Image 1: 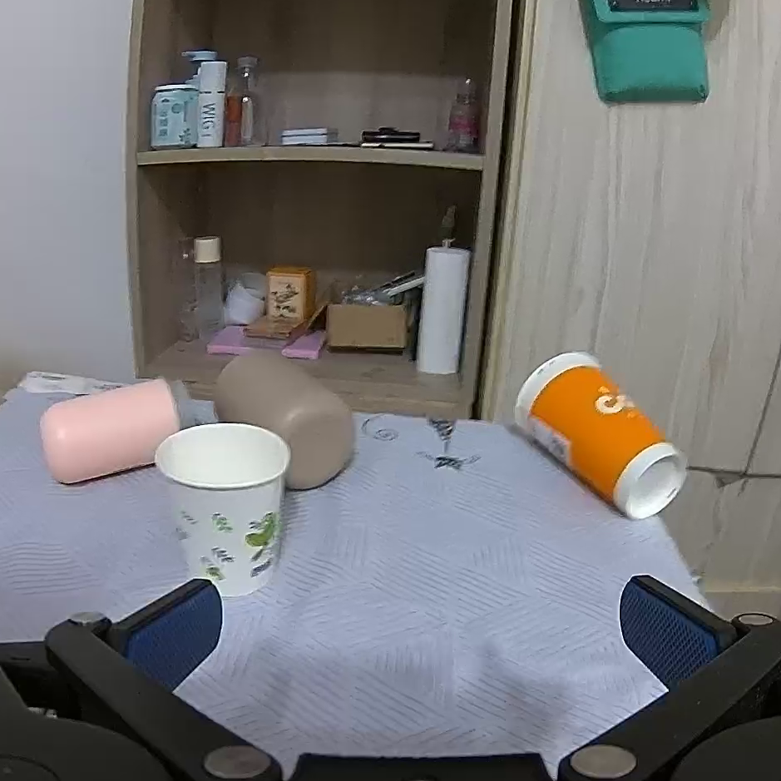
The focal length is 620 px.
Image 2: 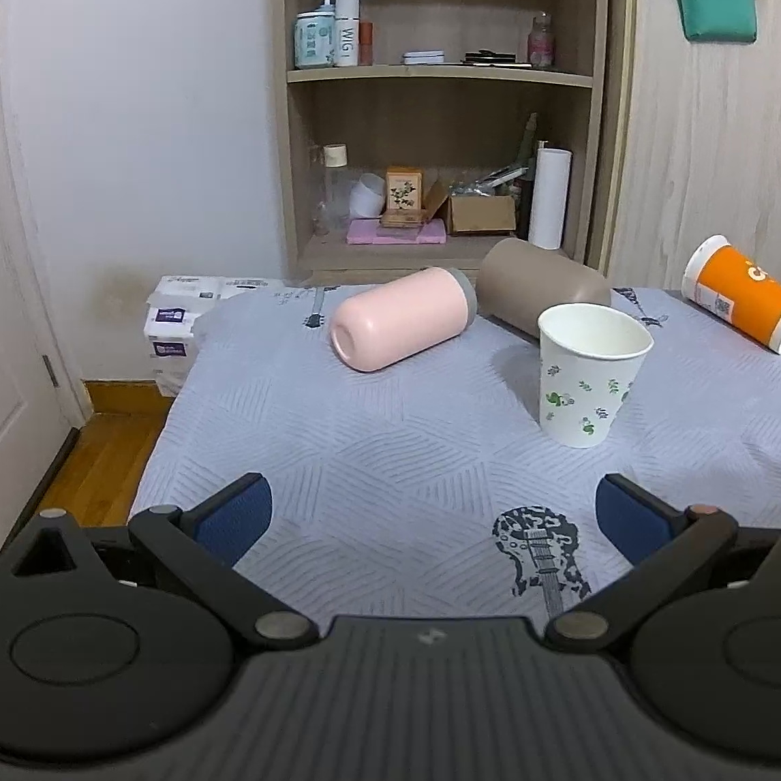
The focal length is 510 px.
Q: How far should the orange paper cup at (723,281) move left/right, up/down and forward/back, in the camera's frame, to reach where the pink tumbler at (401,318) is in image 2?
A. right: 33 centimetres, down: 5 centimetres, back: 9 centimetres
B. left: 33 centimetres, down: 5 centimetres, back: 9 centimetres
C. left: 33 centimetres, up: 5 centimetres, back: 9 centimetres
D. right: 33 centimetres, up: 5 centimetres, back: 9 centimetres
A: B
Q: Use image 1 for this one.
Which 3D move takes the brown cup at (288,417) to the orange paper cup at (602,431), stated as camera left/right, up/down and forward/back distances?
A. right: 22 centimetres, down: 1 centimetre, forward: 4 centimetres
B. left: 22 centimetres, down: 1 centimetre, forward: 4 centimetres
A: A
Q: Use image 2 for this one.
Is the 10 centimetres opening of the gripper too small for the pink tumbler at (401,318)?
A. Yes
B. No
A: B
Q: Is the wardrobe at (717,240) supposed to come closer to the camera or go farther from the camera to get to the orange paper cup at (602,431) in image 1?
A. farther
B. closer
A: B
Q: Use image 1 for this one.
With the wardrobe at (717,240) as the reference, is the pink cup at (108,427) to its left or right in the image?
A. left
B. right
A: A
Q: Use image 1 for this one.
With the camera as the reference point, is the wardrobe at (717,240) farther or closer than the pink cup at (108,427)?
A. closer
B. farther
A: B
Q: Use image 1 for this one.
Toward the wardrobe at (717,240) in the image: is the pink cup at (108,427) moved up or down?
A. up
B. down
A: A
